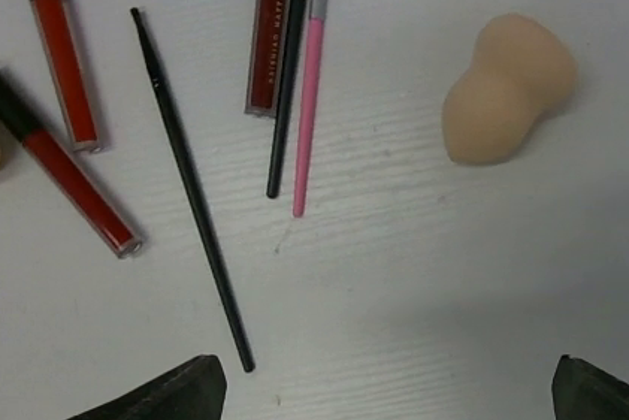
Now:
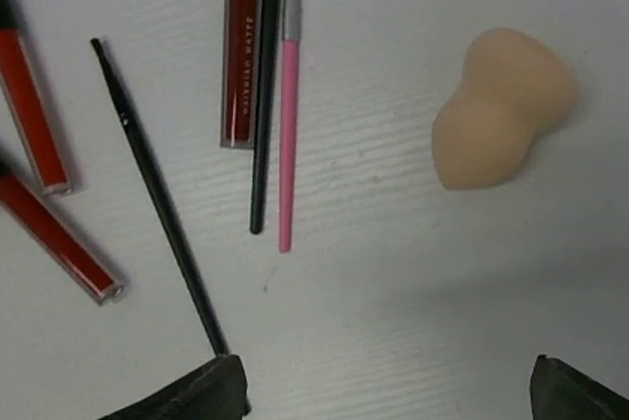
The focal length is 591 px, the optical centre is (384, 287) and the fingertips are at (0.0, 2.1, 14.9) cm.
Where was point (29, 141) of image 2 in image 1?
[65, 100]
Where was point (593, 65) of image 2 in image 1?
[594, 55]
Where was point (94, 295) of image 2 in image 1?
[115, 249]
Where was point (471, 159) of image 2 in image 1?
[479, 133]
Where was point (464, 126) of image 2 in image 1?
[472, 102]
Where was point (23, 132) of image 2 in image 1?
[60, 91]
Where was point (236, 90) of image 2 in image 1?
[263, 61]
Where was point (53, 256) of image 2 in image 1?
[78, 210]
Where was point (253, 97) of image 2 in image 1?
[278, 69]
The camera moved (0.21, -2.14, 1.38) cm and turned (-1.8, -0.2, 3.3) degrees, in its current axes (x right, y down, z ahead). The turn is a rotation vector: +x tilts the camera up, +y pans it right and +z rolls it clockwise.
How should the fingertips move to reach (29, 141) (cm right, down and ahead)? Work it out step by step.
In image 1: (65, 100)
Lens distortion: small
Without the rotation = (65, 100) rotated by (1.8, 0.2, -3.3) degrees = (54, 99)
Disparity in y = 99 - 141 = -42 px
Pixels from centre = 99 - 287 = -188 px
Depth = (focal length * move down - pixels from centre * move ahead) / disparity = (591 * (-2.14) - (-188) * 1.38) / (-42) = (-1264.74 - (-259.44)) / (-42) = -1005.3 / (-42) = 23.9 cm
Right of the camera ≈ -14.6 cm
Down from the camera ≈ -6.0 cm
Offset = (right, down, depth) - fingertips = (-14.6, -6.0, 23.9) - (0.0, 2.1, 14.9) = (-14.6, -8.1, 9.0) cm
Is that point where the fingertips would close? no
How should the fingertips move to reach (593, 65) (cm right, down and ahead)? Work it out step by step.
In image 1: (594, 55)
Lens distortion: small
Without the rotation = (594, 55) rotated by (1.8, 0.2, -3.3) degrees = (585, 21)
Disparity in y = 21 - 65 = -44 px
Pixels from centre = 21 - 287 = -266 px
Depth = (focal length * move down - pixels from centre * move ahead) / disparity = (591 * (-2.14) - (-266) * 1.38) / (-44) = (-1264.74 - (-367.08)) / (-44) = -897.66 / (-44) = 20.4 cm
Right of the camera = (x - centre x) * depth / focal length = (593 - 384) * 20.4 / 591 = 7.2 cm
Down from the camera = (y - centre y) * depth / focal length = (65 - 287) * 20.4 / 591 = -7.7 cm
Offset = (right, down, depth) - fingertips = (7.2, -7.7, 20.4) - (0.0, 2.1, 14.9) = (7.2, -9.8, 5.5) cm
Is that point where the fingertips would close? no
